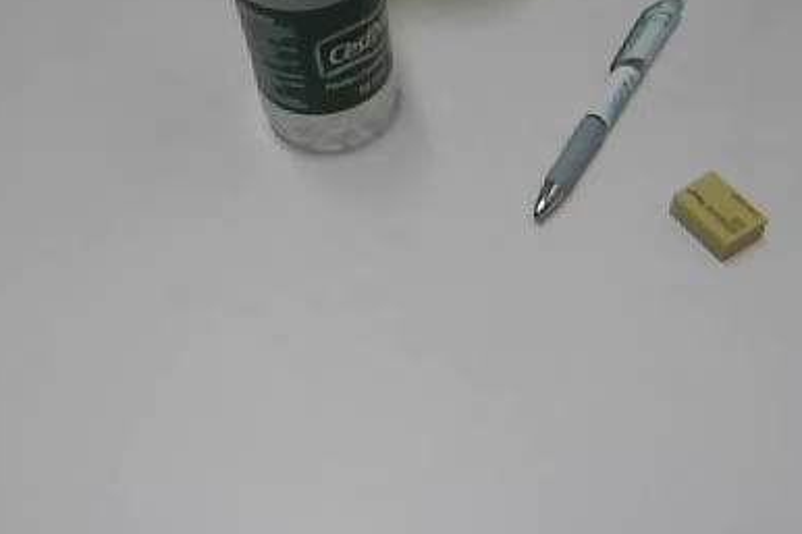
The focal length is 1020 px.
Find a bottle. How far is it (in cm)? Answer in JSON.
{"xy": [308, 5], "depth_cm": 37.2}
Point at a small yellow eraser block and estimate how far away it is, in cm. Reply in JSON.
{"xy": [709, 206], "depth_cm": 40.4}
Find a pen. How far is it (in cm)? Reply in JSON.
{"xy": [659, 19], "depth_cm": 45.7}
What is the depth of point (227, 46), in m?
0.47
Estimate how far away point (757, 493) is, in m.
0.35
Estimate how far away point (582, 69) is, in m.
0.46
